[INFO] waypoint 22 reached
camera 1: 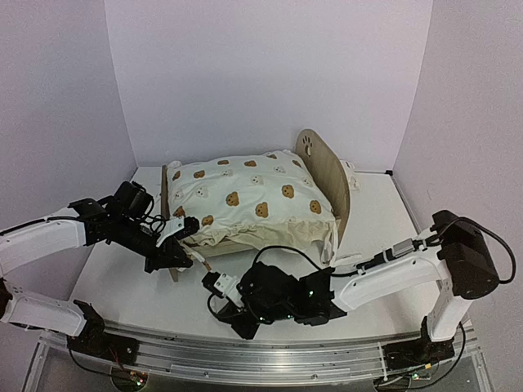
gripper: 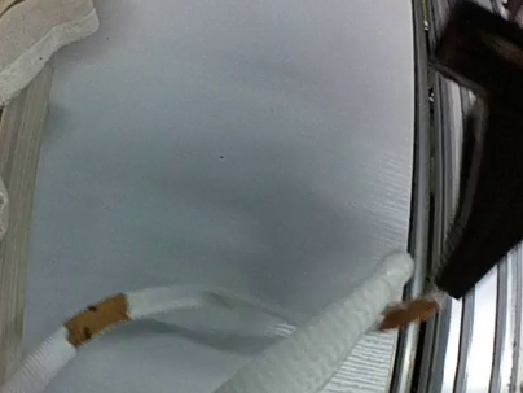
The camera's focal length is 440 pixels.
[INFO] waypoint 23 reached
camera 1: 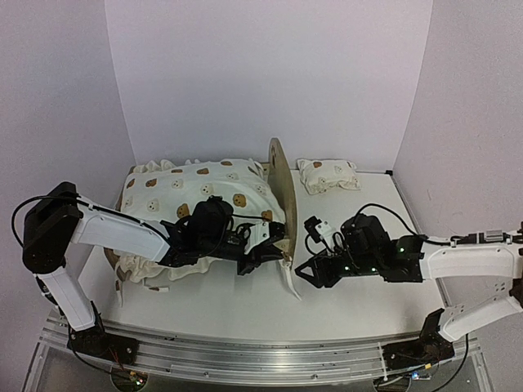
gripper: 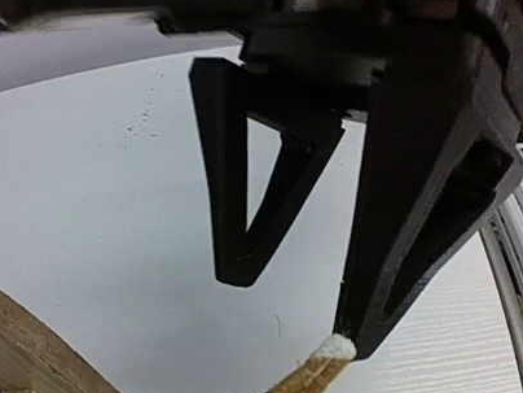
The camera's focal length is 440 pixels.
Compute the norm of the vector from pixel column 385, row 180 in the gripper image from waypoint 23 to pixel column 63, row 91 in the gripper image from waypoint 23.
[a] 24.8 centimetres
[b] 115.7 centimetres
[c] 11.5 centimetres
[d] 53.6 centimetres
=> [d] 53.6 centimetres
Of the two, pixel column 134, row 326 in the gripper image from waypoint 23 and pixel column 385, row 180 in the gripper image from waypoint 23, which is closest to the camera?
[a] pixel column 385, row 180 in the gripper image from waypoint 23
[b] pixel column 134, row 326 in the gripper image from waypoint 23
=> [a] pixel column 385, row 180 in the gripper image from waypoint 23
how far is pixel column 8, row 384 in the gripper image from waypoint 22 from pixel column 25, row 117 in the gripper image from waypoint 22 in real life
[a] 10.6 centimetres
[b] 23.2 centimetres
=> [a] 10.6 centimetres
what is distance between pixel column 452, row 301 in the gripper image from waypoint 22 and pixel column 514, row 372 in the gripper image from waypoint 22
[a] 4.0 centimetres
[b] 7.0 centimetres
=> [b] 7.0 centimetres
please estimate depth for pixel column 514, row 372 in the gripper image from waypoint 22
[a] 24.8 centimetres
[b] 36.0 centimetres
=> [a] 24.8 centimetres
